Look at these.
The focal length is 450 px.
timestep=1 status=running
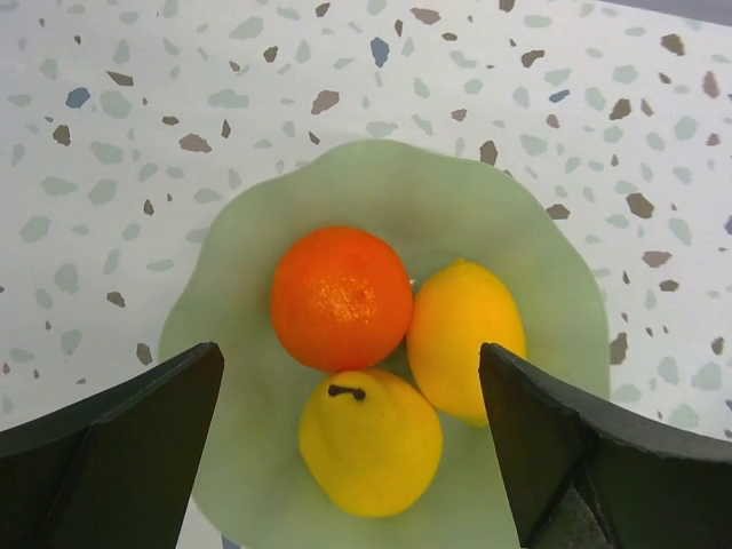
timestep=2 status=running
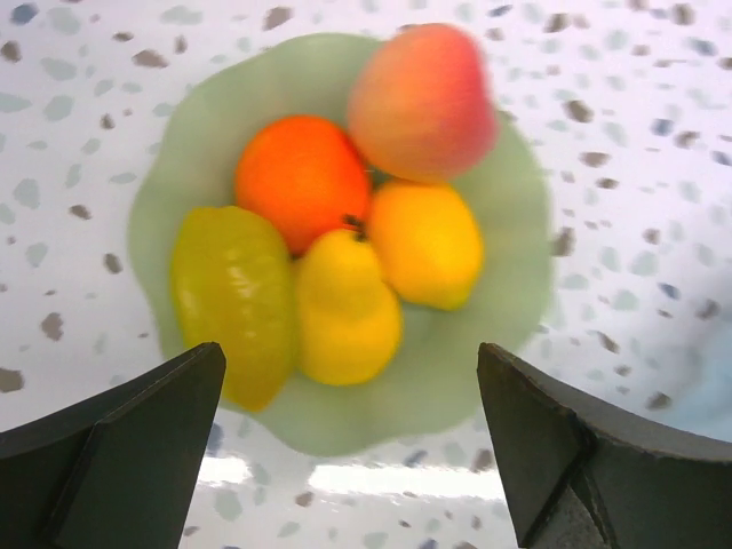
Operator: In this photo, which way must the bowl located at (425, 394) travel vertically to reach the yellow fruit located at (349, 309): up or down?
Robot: up
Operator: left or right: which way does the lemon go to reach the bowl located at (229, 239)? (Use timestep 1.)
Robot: left
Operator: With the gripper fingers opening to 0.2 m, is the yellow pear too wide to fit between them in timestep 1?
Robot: no
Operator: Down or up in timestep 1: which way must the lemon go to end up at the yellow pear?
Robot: down
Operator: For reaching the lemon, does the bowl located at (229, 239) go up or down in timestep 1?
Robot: down
